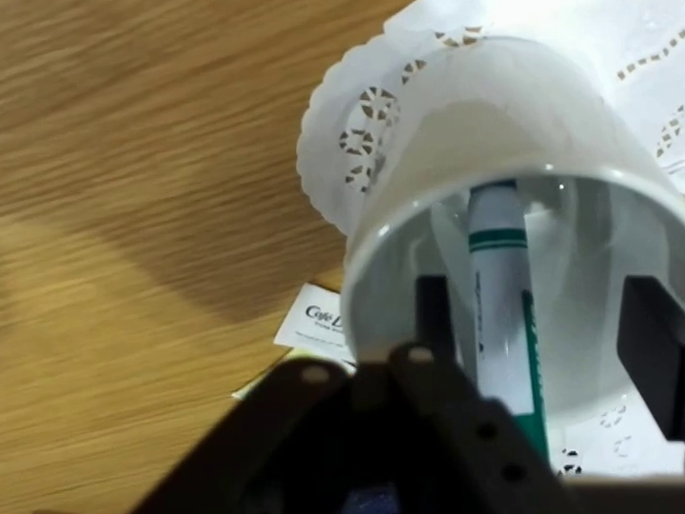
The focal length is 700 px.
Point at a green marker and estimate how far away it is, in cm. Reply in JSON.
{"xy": [504, 317], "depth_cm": 19.4}
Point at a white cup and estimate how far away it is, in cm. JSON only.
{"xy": [507, 126], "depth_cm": 16.6}
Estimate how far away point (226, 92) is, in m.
0.23
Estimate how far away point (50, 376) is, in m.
0.33
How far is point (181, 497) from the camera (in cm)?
9.0
